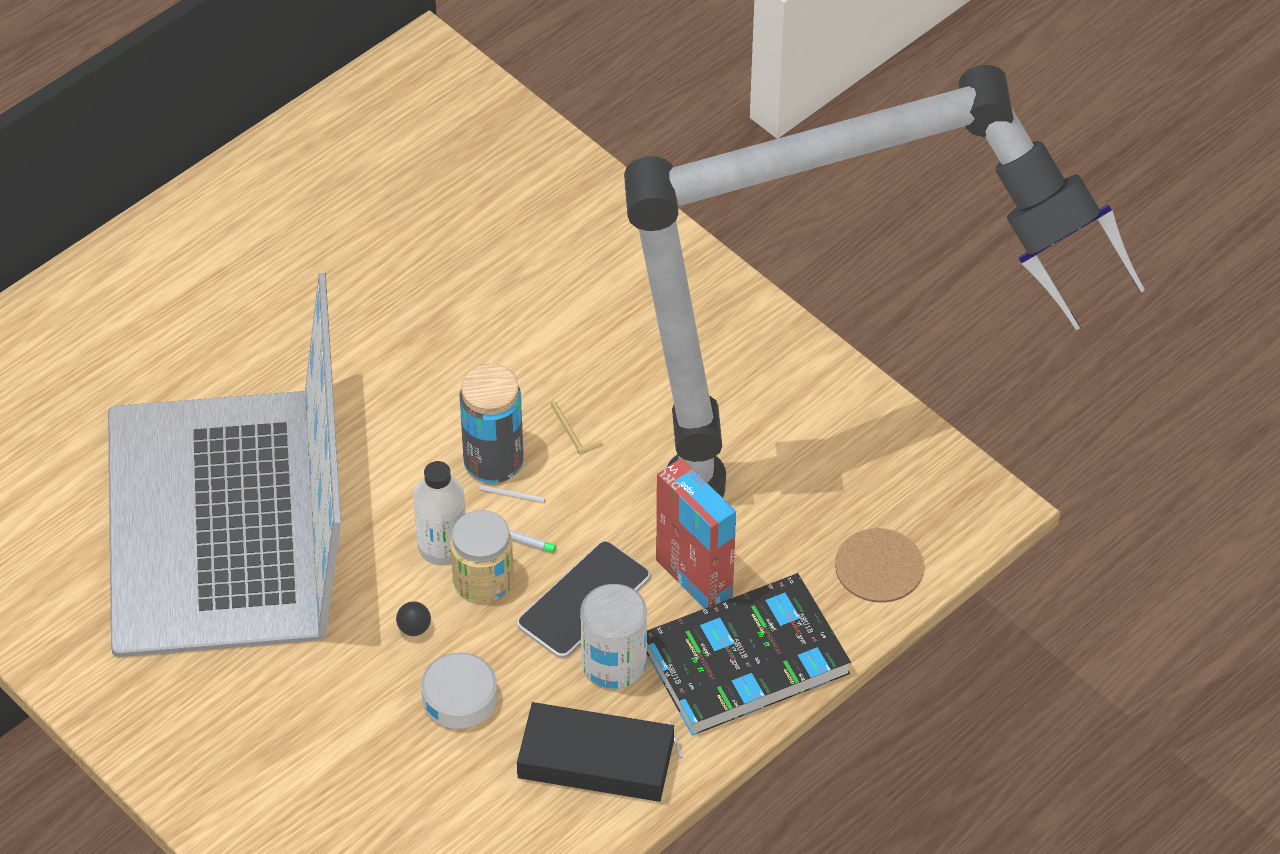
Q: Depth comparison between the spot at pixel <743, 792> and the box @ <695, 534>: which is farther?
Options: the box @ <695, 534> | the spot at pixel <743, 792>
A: the spot at pixel <743, 792>
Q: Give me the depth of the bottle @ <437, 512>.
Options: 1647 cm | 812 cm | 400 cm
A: 400 cm
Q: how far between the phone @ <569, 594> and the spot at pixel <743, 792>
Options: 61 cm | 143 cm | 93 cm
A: 93 cm
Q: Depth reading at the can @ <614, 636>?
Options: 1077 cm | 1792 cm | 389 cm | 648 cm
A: 389 cm
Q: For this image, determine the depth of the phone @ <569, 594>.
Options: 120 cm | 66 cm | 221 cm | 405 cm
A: 405 cm
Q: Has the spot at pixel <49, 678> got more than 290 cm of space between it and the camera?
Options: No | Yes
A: Yes
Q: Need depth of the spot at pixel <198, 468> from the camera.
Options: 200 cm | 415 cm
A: 415 cm
